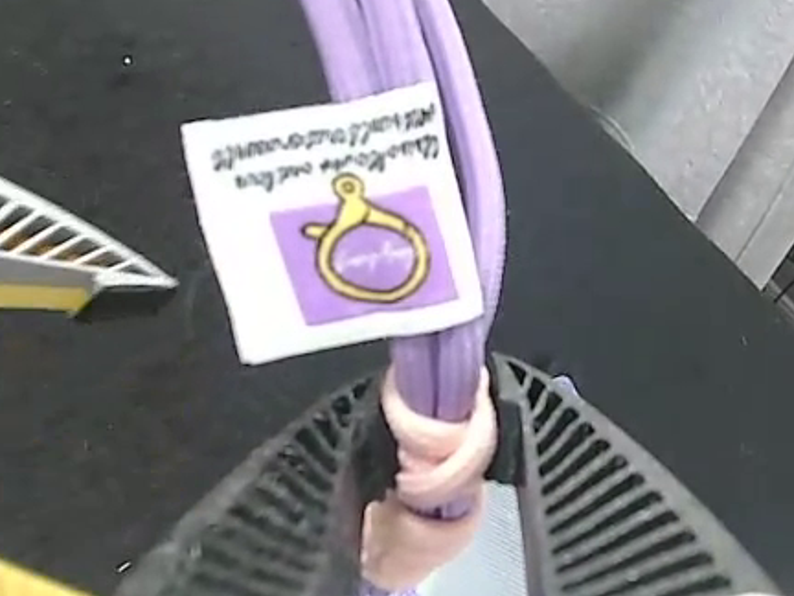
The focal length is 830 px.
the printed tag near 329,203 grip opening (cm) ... 3.1
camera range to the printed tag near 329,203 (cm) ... 10.0
